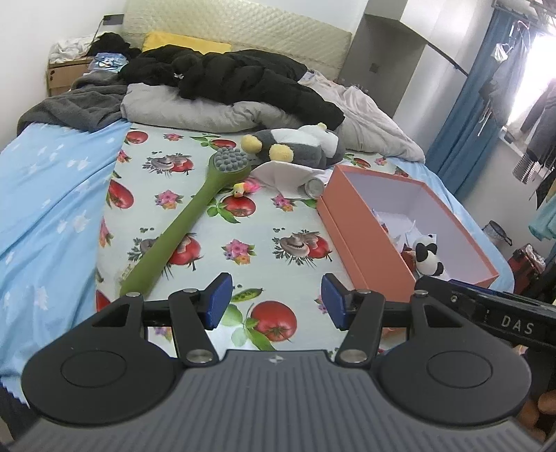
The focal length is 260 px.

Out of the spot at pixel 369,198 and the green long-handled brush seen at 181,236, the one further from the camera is the spot at pixel 369,198.
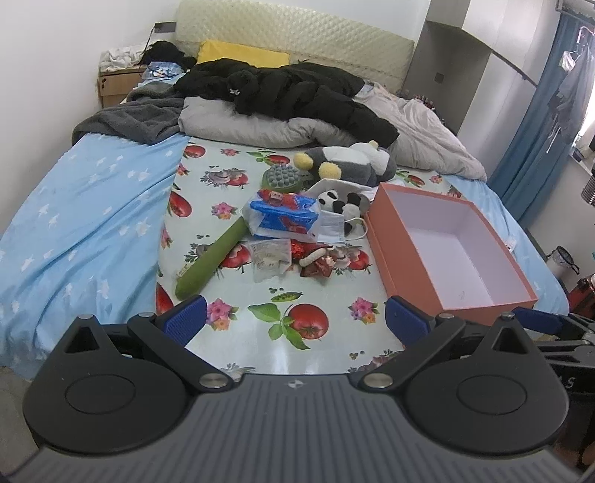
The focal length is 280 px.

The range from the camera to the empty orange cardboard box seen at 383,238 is fifty-seven centimetres.
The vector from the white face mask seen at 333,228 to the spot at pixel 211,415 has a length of fifty-seven centimetres.
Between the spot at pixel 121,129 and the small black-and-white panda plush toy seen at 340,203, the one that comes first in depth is the small black-and-white panda plush toy seen at 340,203.
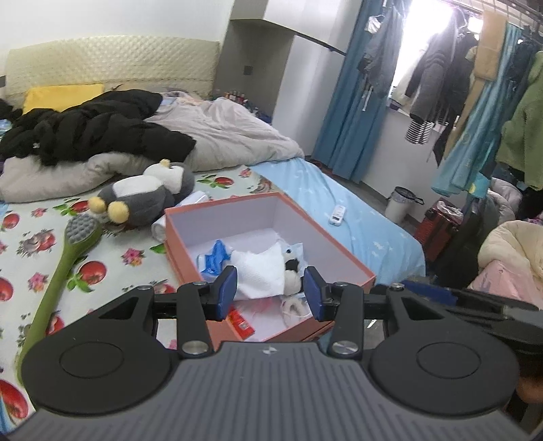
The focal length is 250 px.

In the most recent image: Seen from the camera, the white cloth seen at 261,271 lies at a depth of forty-nine centimetres.
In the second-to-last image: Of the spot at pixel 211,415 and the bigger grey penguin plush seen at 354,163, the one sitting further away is the bigger grey penguin plush seen at 354,163.
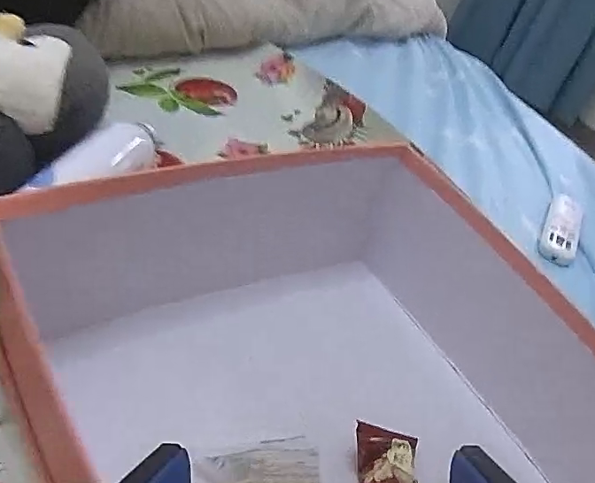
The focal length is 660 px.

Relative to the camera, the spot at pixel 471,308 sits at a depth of forty-six centimetres.
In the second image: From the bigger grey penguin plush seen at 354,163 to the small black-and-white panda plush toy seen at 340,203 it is twelve centimetres.
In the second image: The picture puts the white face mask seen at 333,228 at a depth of sixty-one centimetres.
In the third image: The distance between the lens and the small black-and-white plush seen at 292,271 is fifty-two centimetres.
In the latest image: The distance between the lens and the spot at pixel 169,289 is forty-five centimetres.
